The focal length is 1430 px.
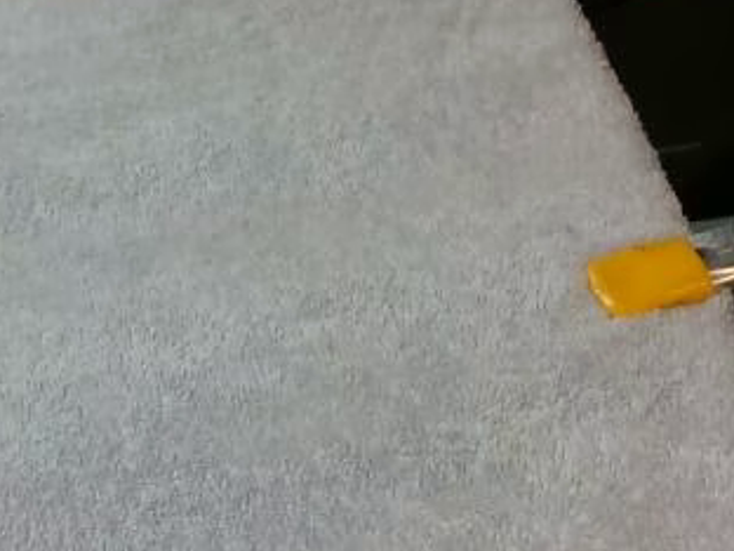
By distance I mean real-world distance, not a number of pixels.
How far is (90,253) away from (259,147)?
0.080 meters

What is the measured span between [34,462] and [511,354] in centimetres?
15.7

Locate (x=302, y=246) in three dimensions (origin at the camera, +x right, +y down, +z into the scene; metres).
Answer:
(-0.023, -0.011, 0.510)

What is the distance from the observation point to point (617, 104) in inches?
21.52

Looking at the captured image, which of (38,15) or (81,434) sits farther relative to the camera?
(38,15)

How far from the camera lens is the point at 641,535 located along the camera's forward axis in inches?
15.85

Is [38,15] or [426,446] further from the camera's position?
[38,15]

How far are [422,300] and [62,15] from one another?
249mm

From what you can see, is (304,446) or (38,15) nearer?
(304,446)

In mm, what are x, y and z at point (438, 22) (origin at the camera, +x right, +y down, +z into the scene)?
(29, -103, 598)

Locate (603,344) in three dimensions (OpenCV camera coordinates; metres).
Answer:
(0.074, 0.022, 0.458)

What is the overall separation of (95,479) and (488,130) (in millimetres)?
203

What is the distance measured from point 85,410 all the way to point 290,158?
0.445 ft

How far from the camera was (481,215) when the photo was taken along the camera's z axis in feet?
1.671

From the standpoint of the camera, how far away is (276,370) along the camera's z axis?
0.467 metres

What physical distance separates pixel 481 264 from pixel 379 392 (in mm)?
64

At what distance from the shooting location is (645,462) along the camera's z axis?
42.2cm

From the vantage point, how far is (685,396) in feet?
1.438

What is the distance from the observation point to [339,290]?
1.611 feet

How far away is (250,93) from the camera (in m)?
0.579

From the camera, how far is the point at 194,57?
1.971 ft
